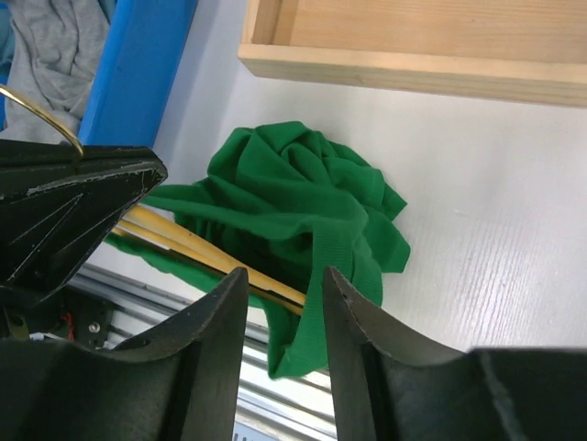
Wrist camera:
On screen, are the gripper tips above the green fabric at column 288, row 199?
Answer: no
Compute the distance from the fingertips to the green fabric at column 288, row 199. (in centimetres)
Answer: 19.1
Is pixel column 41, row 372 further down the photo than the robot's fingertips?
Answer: yes
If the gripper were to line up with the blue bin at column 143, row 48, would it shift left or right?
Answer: left
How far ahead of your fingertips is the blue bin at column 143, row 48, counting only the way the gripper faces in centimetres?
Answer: 31.2
